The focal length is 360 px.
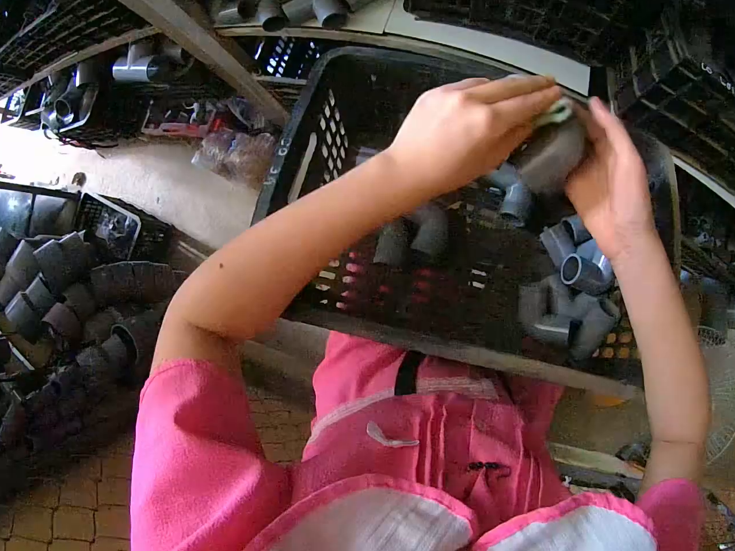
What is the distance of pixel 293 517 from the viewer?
0.463 feet

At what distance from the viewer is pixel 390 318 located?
18.41 inches

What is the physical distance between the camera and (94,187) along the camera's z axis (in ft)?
4.443

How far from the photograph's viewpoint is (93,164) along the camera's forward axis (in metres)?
1.330

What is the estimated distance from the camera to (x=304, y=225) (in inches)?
10.29

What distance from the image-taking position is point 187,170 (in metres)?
1.226

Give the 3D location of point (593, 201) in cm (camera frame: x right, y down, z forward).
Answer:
(19.5, -6.8, 25.8)

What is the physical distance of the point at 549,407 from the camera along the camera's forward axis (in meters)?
0.448

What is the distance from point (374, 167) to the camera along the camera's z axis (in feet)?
0.877

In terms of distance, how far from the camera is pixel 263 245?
0.841 ft
